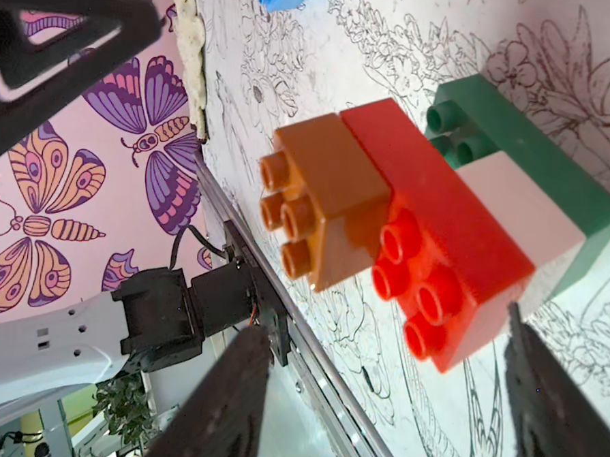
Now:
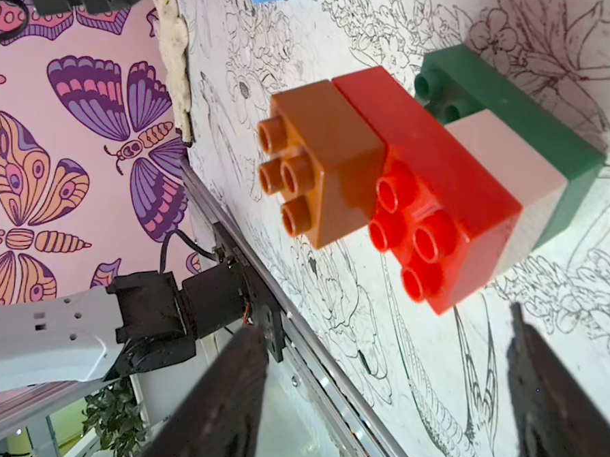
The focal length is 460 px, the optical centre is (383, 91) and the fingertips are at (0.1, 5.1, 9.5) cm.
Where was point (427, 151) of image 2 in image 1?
[435, 200]
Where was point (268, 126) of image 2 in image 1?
[269, 162]
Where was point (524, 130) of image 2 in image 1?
[540, 177]
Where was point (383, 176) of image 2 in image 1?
[387, 224]
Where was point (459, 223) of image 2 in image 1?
[465, 285]
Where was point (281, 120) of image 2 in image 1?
[284, 156]
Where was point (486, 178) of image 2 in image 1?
[497, 231]
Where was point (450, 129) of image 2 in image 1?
[461, 173]
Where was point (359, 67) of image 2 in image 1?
[370, 94]
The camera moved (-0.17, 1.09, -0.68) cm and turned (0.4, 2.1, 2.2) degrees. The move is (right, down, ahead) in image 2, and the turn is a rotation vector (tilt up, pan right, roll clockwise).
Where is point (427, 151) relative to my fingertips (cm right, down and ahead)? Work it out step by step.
Match in image 1: (435, 200)
Lens distortion: small
Corrected for the turn = (435, 200) rotated by (-0.4, -2.1, -2.2) degrees = (422, 201)
Shift in y = 201 − 151 = 50 px
Pixels from centre = 201 − 91 = 110 px
Depth = (focal length × move down − pixels from centre × move ahead) ÷ shift = (460 × 1.09 − 110 × (-0.68)) ÷ 50 = (501.4 − (-74.8)) ÷ 50 = 576.2 ÷ 50 = 11.5 cm
Right of the camera = (x − centre x) × depth ÷ focal length = (427 − 383) × 11.5 ÷ 460 = 1.1 cm
Down from the camera = (y − centre y) × depth ÷ focal length = (151 − 91) × 11.5 ÷ 460 = 1.5 cm
From the fingertips = (right, down, depth) − fingertips = (1.1, 1.5, 11.5) − (0.1, 5.1, 9.5) = (1.0, -3.6, 2.0) cm
Between the fingers? no
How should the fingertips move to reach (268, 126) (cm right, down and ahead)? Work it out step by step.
Match in image 1: (269, 162)
Lens distortion: small
Corrected for the turn = (269, 162) rotated by (-0.4, -2.1, -2.2) degrees = (254, 171)
Shift in y = 171 − 126 = 45 px
Pixels from centre = 171 − 91 = 80 px
Depth = (focal length × move down − pixels from centre × move ahead) ÷ shift = (460 × 1.09 − 80 × (-0.68)) ÷ 45 = (501.4 − (-54.4)) ÷ 45 = 555.8 ÷ 45 = 12.4 cm
Right of the camera = (x − centre x) × depth ÷ focal length = (268 − 383) × 12.4 ÷ 460 = -3.1 cm
Down from the camera = (y − centre y) × depth ÷ focal length = (126 − 91) × 12.4 ÷ 460 = 0.9 cm
From the fingertips = (right, down, depth) − fingertips = (-3.1, 0.9, 12.4) − (0.1, 5.1, 9.5) = (-3.2, -4.2, 2.9) cm
Between the fingers? no
